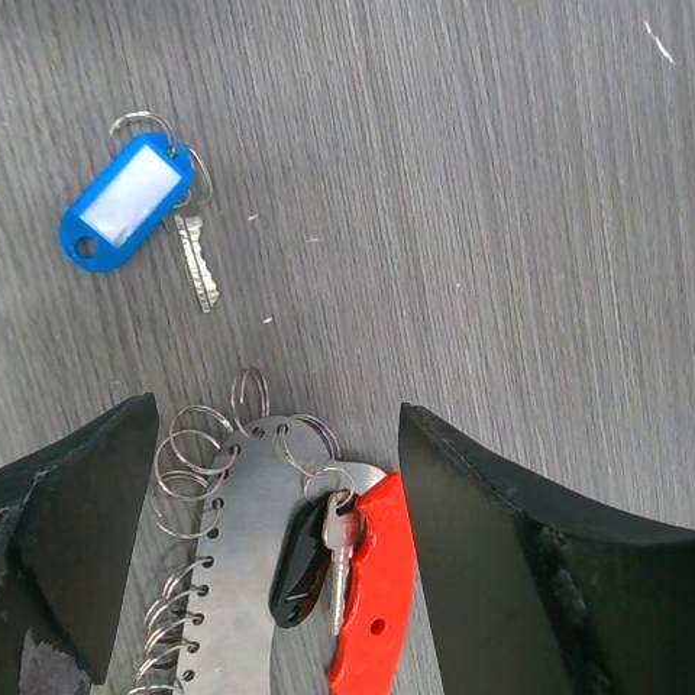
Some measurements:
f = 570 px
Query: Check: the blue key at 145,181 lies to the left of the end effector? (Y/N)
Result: Y
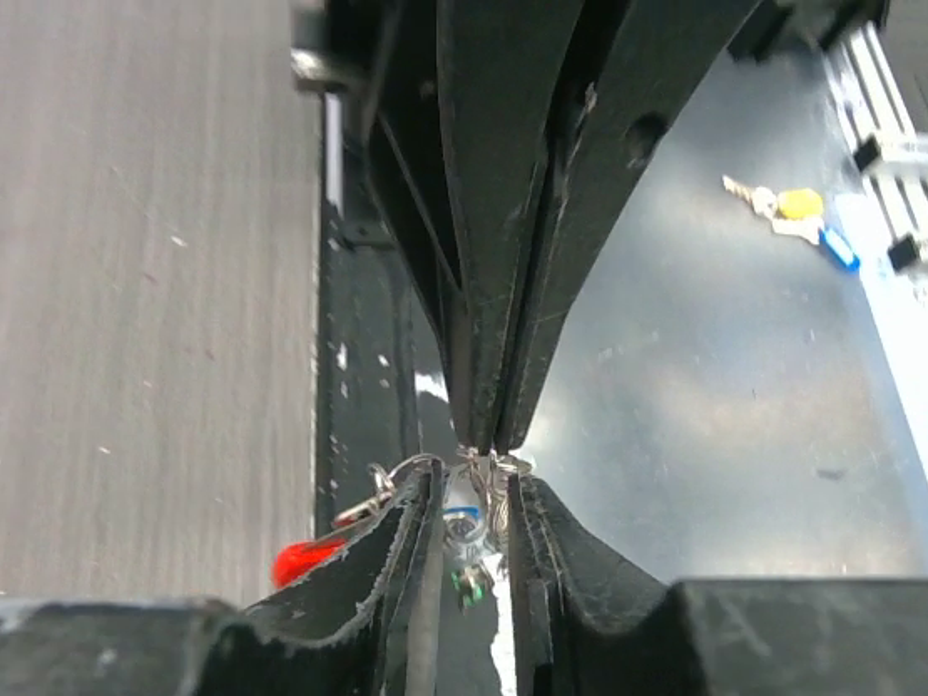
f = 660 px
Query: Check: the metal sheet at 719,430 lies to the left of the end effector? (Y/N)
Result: N
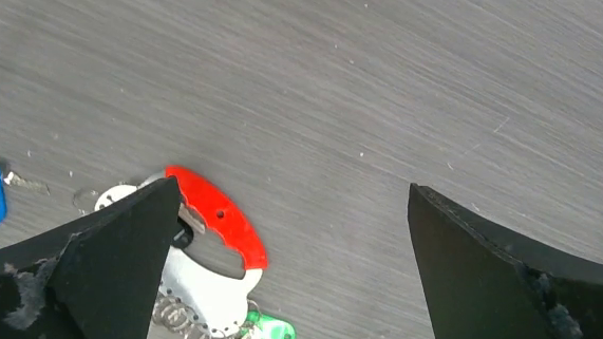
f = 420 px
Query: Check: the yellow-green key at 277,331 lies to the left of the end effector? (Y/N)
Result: Y
